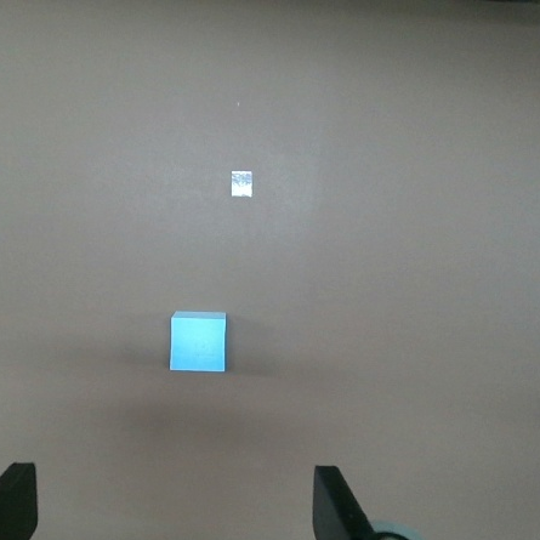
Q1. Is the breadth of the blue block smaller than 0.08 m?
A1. yes

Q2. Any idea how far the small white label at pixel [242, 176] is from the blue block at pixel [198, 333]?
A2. 0.195 m

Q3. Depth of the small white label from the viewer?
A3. 0.563 m

